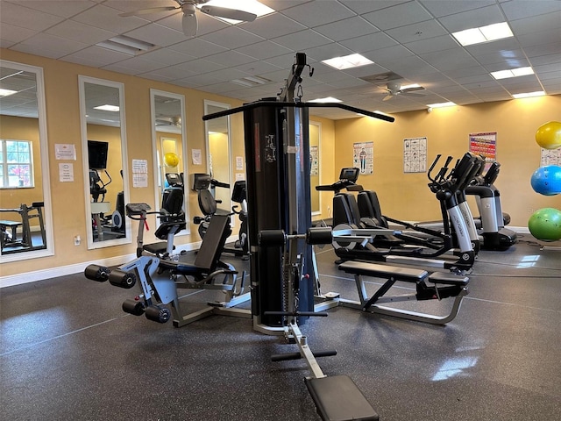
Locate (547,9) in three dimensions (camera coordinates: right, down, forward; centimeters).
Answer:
(252, -190, 365)

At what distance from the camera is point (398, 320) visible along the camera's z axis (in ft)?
10.3

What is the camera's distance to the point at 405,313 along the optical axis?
318 centimetres

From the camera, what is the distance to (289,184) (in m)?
2.29

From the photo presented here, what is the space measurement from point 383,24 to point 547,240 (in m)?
4.51

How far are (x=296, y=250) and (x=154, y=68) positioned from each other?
4.27 m

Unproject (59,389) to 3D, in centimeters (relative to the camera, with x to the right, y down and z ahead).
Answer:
(-125, 101, 219)

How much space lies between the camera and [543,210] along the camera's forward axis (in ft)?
19.6

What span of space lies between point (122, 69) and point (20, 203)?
90.8 inches

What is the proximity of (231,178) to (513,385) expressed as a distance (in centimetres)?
591

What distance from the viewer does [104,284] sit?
14.6ft

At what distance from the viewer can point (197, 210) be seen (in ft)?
22.3

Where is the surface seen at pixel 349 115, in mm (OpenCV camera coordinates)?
(1758, -2429, 9875)

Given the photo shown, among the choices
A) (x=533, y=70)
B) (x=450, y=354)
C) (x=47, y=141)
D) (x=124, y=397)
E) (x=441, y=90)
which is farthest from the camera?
(x=441, y=90)

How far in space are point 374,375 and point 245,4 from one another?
3.25m

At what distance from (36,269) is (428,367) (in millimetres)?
4533

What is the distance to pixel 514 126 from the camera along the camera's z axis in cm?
792

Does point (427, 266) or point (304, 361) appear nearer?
point (304, 361)

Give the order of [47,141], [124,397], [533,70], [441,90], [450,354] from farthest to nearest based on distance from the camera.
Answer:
[441,90] → [533,70] → [47,141] → [450,354] → [124,397]

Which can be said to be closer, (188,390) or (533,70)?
(188,390)

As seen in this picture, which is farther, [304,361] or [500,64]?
[500,64]

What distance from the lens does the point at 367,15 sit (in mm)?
3750

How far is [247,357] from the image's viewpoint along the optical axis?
8.34 ft
